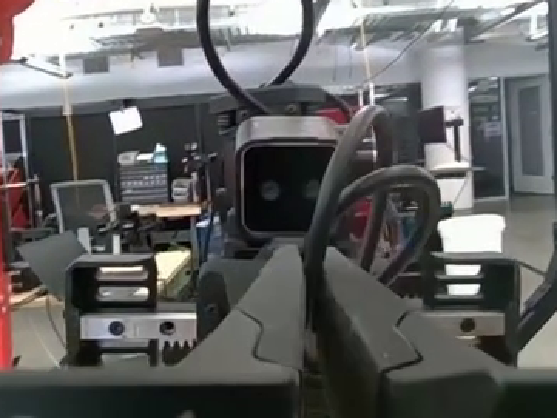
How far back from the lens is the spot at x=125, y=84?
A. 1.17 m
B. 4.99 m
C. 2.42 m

B. 4.99 m

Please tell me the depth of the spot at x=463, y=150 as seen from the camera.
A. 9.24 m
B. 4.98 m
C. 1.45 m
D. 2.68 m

B. 4.98 m

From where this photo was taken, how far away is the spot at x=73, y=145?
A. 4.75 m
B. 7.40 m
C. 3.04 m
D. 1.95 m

A. 4.75 m

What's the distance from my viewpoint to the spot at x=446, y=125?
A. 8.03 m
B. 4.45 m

B. 4.45 m

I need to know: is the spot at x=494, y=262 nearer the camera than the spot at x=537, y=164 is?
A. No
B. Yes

B. Yes

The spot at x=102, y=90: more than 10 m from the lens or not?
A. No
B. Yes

A. No

